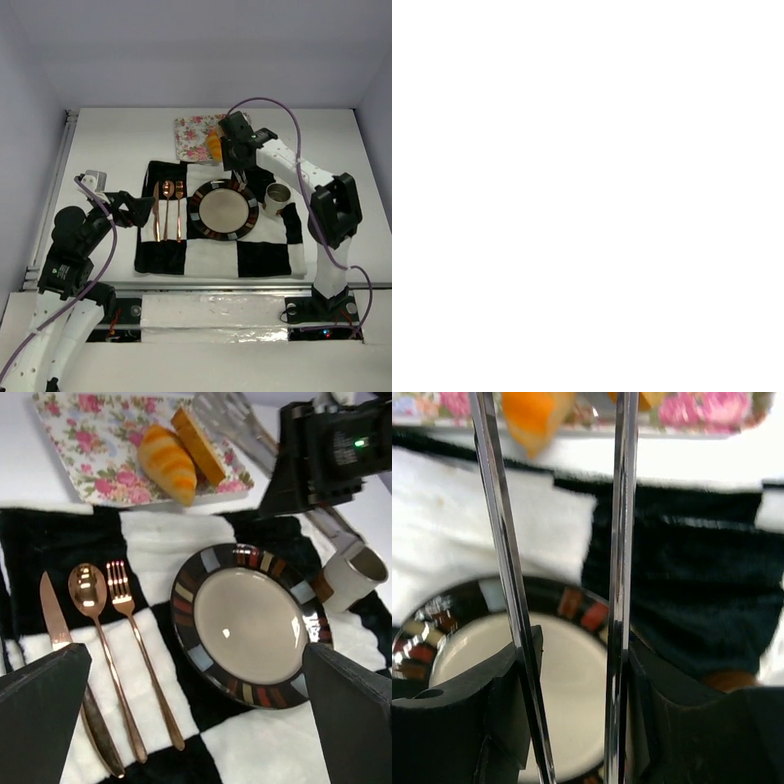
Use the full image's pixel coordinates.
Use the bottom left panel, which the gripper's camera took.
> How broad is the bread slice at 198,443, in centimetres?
Roughly 3.4 cm.
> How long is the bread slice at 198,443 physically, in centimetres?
About 11.1 cm.
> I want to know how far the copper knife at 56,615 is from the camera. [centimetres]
It's 37.7 cm away.
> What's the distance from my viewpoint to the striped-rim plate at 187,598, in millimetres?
Somewhere near 443 mm.
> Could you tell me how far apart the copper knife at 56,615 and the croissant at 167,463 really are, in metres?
Close to 0.264 m.
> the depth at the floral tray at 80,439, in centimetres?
It's roughly 52.9 cm from the lens.
